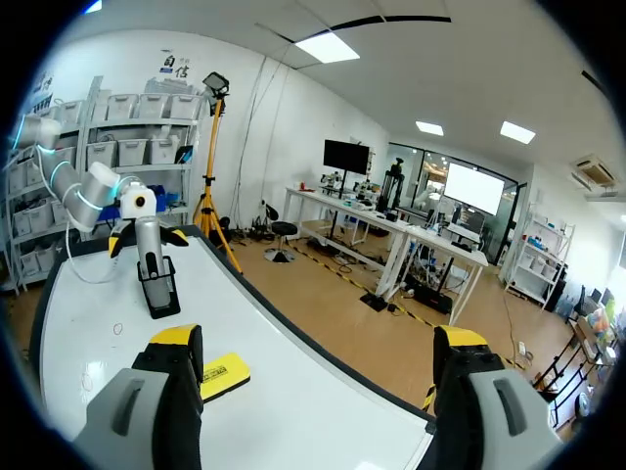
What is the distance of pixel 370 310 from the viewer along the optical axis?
5.653ft

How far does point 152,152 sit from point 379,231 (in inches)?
156.30

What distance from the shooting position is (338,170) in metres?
3.85

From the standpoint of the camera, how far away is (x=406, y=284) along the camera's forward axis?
7.200 feet

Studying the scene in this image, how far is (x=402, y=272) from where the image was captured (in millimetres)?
2327

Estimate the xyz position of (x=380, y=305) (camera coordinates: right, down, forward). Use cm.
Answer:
(57.8, 61.8, 180.2)

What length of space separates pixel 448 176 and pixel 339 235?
2037 mm

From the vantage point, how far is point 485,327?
1.58 meters

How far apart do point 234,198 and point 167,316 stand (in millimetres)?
2503

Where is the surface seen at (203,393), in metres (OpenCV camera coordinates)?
(-0.158, 0.211, 0.192)

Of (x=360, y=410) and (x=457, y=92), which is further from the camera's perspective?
(x=457, y=92)

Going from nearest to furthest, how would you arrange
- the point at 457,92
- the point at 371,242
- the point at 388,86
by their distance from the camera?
the point at 457,92, the point at 388,86, the point at 371,242

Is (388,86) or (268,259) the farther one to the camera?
(388,86)

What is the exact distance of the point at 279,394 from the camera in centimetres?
24.3

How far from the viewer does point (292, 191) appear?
2394mm

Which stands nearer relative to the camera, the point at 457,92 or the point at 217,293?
the point at 217,293

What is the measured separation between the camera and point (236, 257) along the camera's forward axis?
2.15 m

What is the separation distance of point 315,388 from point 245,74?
3068mm

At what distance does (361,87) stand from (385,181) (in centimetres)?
194.3

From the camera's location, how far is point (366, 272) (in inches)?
95.42

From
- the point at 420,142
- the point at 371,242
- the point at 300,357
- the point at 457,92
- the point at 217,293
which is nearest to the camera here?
the point at 300,357

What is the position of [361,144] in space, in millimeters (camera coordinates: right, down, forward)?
(1009, -2226, 4387)

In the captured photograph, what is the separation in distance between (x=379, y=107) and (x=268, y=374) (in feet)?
15.12
